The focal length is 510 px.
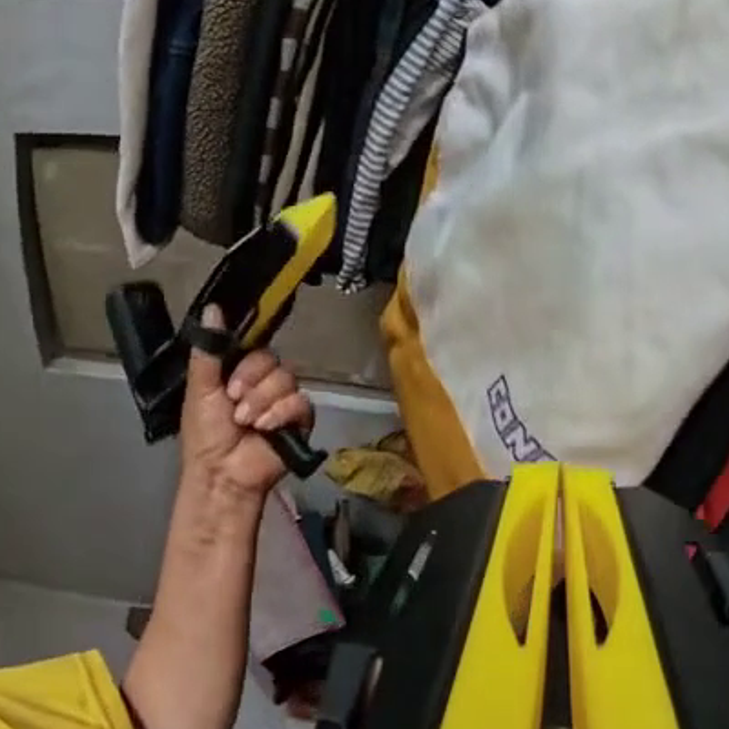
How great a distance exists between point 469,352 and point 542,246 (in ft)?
0.232

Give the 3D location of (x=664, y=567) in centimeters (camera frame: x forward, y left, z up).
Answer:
(7.1, -4.9, -3.4)

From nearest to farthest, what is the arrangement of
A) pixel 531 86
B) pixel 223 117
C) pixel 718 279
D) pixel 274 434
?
pixel 718 279 → pixel 531 86 → pixel 274 434 → pixel 223 117

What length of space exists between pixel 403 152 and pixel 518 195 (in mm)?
248

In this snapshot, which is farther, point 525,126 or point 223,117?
point 223,117

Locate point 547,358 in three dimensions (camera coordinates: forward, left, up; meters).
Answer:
(0.201, -0.073, 0.004)

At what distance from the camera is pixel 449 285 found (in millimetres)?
272

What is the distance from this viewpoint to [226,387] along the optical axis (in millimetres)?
343

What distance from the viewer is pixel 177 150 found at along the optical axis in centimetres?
48.7

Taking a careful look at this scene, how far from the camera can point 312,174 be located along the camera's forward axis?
18.34 inches

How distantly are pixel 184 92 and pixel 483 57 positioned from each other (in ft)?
0.997

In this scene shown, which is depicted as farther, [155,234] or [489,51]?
[155,234]

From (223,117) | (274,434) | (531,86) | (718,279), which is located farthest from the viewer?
(223,117)

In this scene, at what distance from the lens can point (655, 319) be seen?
160 mm

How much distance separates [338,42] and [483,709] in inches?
17.58

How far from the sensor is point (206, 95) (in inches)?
17.35

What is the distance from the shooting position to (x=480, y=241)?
0.245 m

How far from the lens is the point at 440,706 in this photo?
59mm

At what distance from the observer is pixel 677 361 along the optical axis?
0.514ft

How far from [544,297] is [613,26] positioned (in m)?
0.116

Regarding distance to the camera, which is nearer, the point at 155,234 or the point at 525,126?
the point at 525,126

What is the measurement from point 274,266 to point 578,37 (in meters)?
0.200

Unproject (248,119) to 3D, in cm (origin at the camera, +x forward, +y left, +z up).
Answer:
(44.2, 11.2, 21.2)
